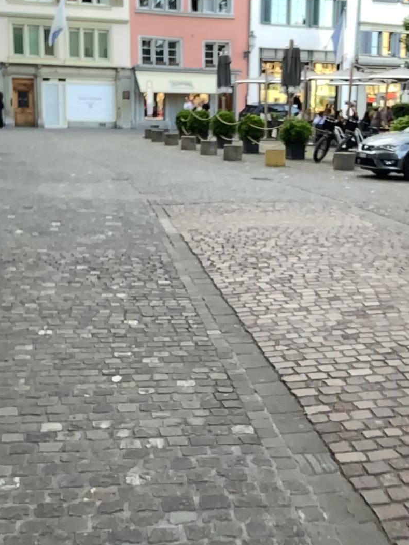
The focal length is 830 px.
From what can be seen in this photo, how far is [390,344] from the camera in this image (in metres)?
4.61

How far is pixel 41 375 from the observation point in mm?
4017

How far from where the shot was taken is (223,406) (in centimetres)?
373

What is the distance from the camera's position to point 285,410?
145 inches

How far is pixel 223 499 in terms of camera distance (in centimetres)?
281

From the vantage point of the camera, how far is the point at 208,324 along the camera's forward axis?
16.3 ft

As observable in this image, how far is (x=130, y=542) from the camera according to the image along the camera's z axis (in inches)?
98.4

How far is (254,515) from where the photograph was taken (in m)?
2.71

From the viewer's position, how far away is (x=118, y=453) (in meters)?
3.18
